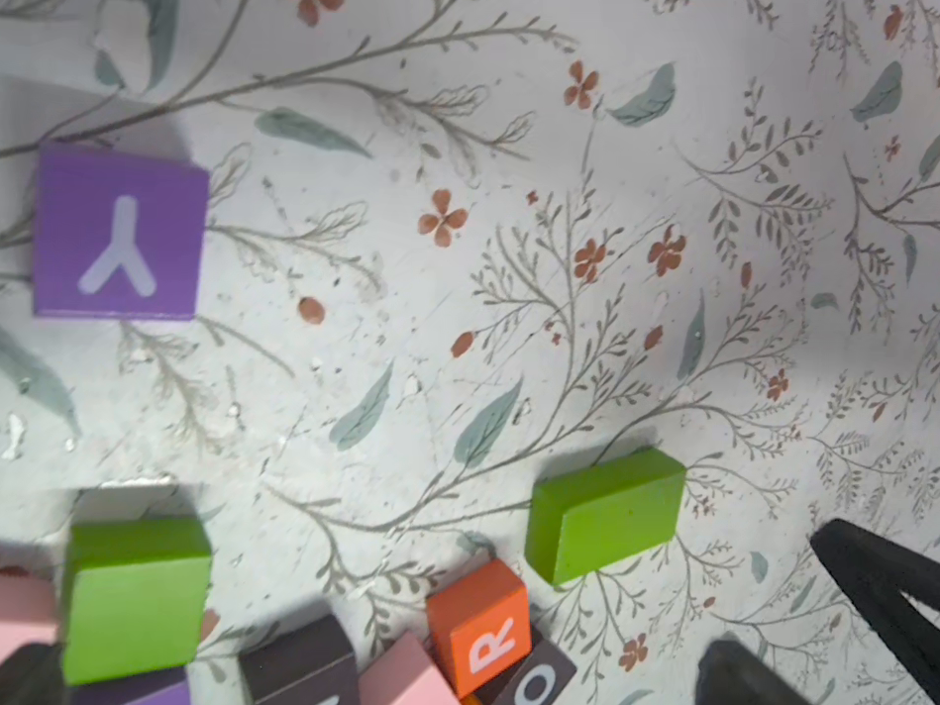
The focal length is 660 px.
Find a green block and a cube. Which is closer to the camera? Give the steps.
Green block: pixel (604, 514), depth: about 22.2 cm
Cube: pixel (300, 674), depth: about 17.8 cm
Compare the depths: 17.8 < 22.2
Closer to the camera: cube
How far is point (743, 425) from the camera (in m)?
0.278
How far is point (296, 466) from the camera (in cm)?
17.6
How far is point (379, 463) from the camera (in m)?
0.189
